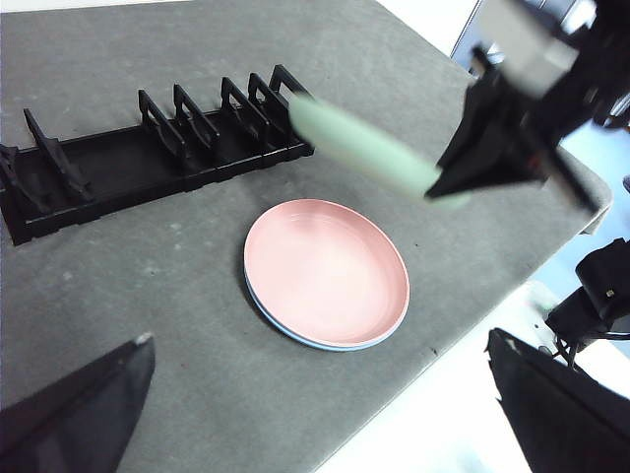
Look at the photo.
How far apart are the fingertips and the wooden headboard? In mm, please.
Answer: Not found
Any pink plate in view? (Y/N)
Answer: Y
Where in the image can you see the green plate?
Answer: x=364, y=148
